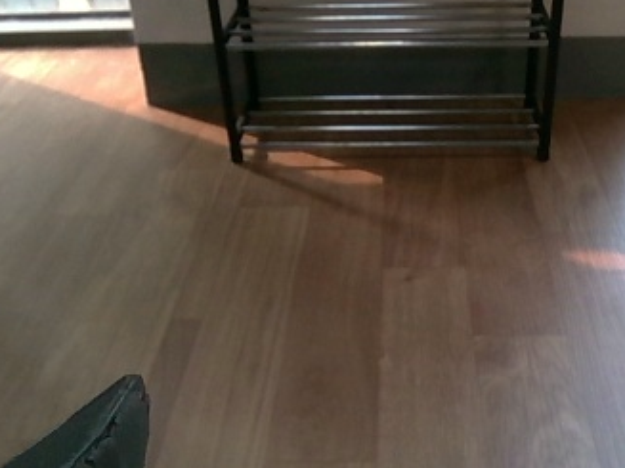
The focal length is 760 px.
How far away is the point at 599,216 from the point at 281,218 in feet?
1.451

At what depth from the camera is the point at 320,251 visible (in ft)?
3.277

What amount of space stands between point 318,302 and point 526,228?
0.314 meters

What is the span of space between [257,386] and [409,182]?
45.3 centimetres

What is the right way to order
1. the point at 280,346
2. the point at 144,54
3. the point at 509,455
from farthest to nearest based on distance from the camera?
the point at 144,54
the point at 280,346
the point at 509,455

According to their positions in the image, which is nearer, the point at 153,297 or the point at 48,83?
the point at 153,297

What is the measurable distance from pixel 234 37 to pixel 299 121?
0.587 ft

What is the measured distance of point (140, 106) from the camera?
1.422 m

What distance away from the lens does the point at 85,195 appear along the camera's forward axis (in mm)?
1158

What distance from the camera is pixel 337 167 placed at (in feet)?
3.891

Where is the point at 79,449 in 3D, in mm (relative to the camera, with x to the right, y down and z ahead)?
(-24, 23, 84)

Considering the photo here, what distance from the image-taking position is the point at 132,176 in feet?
3.940

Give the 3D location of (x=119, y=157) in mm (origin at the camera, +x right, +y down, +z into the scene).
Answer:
(-304, -122, 1259)

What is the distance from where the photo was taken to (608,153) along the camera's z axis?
1.169 metres

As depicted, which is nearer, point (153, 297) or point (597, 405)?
point (597, 405)

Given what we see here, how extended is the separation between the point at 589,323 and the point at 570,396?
121mm

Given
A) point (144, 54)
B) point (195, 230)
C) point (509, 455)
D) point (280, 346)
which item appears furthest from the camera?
point (144, 54)

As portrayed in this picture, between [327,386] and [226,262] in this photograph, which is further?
[226,262]

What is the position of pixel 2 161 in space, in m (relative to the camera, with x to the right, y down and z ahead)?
(-0.486, -0.115, 1.266)

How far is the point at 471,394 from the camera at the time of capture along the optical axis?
2.518 feet

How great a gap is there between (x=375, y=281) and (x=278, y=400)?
217 millimetres

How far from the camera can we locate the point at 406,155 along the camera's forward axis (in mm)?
1204

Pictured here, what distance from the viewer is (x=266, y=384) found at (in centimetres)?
80.7
